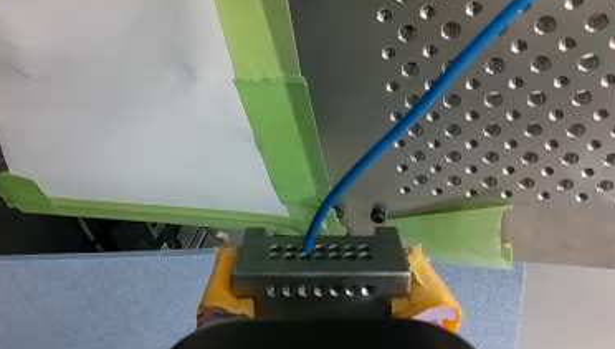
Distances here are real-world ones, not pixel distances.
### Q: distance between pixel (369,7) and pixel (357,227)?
About 17.2 centimeters, straight-line.

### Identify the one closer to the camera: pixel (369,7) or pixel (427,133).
Pixel (369,7), I think.

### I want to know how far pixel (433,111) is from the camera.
Looks like 27.2 centimeters.

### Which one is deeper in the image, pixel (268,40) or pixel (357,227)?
That's pixel (357,227).

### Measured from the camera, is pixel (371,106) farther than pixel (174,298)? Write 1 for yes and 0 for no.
0

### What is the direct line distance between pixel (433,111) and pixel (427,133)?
Close to 1.6 centimeters.

